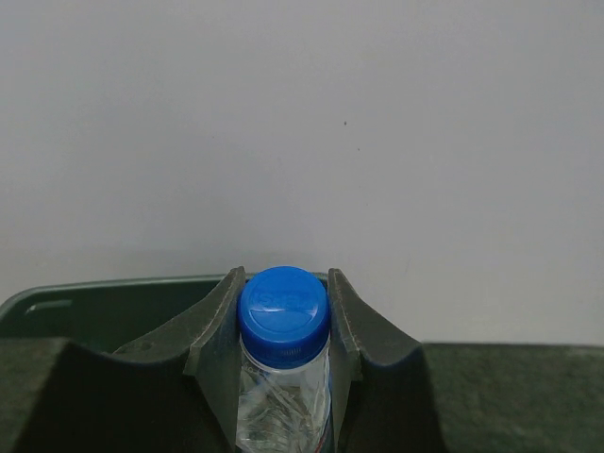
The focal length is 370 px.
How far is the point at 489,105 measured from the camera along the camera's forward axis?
0.364 meters

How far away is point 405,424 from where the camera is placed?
0.046 meters

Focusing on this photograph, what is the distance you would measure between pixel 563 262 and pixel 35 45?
1.998ft

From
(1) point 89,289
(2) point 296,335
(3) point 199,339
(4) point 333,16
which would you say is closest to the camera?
(3) point 199,339

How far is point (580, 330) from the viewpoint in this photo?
49.2cm

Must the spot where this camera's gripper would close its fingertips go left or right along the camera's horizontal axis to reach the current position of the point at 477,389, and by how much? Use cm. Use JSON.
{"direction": "right", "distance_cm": 2.1}

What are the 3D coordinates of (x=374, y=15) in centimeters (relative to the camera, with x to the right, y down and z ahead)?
(6.2, -19.4, 33.1)

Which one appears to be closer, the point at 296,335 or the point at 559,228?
the point at 296,335

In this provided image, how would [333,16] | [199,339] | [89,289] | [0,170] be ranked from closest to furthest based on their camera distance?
[199,339] → [333,16] → [89,289] → [0,170]

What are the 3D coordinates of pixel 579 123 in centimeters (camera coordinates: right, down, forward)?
(28.0, -11.0, 37.2)

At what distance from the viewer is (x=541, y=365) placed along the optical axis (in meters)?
0.033

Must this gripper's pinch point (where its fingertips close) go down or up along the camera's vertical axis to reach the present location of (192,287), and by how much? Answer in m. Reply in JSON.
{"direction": "down", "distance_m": 0.038}

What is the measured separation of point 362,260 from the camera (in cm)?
44.2

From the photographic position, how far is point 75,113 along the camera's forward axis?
363 mm

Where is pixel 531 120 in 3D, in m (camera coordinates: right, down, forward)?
(0.230, -0.112, 0.371)

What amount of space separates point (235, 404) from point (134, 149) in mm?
334

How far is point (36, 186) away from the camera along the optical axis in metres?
0.393

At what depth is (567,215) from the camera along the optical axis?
0.416 meters

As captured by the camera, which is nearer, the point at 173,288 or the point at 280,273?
the point at 280,273

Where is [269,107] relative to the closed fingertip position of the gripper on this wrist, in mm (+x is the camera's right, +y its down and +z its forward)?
(-28, -141, 214)

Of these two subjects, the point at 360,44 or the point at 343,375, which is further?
the point at 360,44

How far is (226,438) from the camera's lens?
102 millimetres

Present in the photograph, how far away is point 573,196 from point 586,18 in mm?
177

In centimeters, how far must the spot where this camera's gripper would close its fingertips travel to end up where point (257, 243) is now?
28.5

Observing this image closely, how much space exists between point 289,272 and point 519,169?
368 millimetres

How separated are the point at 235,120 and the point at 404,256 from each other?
245 mm

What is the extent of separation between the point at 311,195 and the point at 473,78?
7.72 inches
